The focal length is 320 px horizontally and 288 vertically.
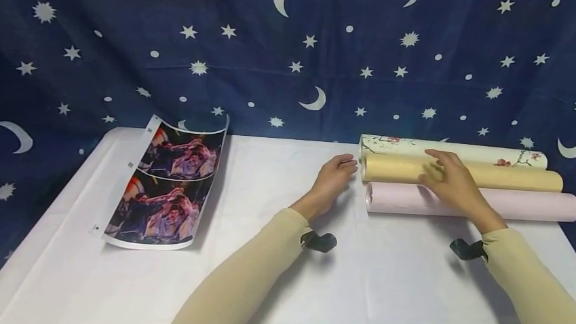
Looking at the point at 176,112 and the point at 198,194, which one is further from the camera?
the point at 176,112

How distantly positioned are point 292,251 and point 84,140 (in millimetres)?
544

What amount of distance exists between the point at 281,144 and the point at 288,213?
0.31m

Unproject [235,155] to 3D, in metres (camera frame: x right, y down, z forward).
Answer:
(-0.117, -0.017, 0.741)

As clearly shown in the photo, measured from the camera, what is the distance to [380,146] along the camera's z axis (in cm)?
68.2

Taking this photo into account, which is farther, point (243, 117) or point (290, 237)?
point (243, 117)

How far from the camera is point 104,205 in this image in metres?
0.59

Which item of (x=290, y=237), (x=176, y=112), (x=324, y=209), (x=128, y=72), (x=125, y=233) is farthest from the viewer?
(x=176, y=112)

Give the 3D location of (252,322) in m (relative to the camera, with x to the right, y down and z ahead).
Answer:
(-0.053, 0.274, 0.513)

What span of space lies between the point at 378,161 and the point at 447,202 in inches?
6.79

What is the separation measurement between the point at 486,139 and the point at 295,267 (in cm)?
56.9

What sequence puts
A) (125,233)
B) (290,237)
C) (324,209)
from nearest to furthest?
(290,237) → (324,209) → (125,233)

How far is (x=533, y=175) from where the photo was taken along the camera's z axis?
25.15 inches

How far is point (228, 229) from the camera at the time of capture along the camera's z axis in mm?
604

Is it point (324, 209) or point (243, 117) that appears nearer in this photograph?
point (324, 209)

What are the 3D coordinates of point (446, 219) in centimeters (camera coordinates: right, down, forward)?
(31.4, 12.8, 60.2)

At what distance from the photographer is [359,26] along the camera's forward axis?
0.57 meters

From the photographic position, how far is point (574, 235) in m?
0.61

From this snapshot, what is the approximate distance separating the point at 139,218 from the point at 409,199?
0.50 meters

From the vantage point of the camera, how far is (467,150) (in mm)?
707

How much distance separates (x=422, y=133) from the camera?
746mm

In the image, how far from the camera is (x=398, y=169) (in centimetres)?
63.3

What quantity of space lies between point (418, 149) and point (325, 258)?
325 millimetres
